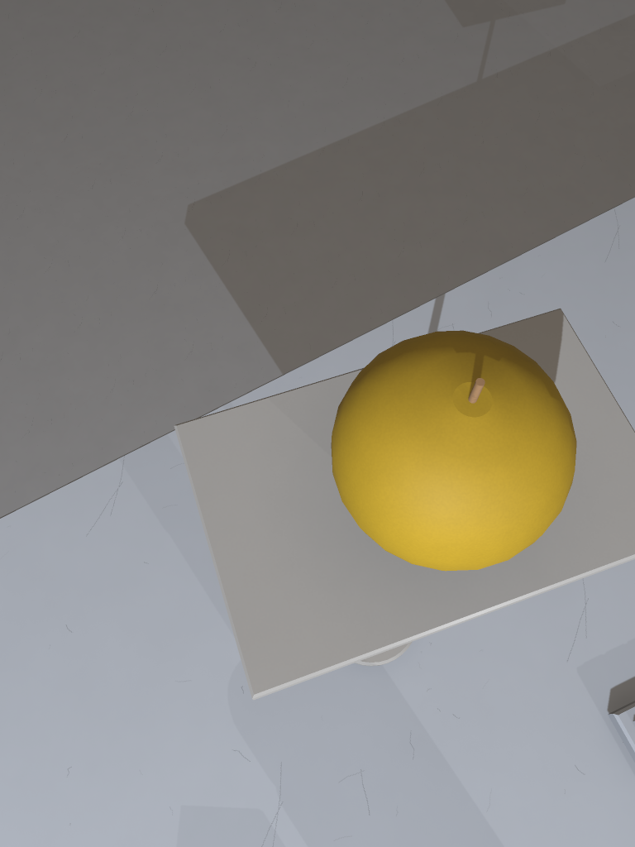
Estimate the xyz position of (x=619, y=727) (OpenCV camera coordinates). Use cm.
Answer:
(21.5, 21.7, 48.9)

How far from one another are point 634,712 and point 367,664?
192 millimetres

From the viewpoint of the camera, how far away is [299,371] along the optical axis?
624 mm

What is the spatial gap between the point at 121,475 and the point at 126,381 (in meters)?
0.903

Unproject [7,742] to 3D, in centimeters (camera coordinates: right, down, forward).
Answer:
(-22.2, 22.9, 49.1)

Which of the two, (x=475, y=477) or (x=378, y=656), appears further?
(x=378, y=656)

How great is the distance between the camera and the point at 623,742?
0.491 m

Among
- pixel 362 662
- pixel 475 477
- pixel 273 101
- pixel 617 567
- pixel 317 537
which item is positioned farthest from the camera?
pixel 273 101

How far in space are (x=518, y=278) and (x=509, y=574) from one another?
0.485 meters

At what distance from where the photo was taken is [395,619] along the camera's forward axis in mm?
240

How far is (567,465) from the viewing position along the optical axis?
0.203 m

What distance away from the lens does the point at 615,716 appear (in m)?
0.490

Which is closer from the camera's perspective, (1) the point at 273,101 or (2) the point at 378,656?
(2) the point at 378,656

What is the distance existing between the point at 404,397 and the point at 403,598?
0.270 feet

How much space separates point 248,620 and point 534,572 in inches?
4.08

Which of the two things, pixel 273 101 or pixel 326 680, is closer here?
pixel 326 680

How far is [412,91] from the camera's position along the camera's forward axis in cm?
182.6

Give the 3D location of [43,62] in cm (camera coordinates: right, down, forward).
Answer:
(-74.7, -98.3, 186.7)

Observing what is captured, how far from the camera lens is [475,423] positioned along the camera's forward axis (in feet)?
0.630

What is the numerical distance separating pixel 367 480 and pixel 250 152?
1.687 m

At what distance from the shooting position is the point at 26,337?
1488 mm

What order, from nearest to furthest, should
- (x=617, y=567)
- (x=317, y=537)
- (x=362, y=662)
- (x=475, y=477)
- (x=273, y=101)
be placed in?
(x=475, y=477), (x=317, y=537), (x=362, y=662), (x=617, y=567), (x=273, y=101)

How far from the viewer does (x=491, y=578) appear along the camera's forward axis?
0.246 meters
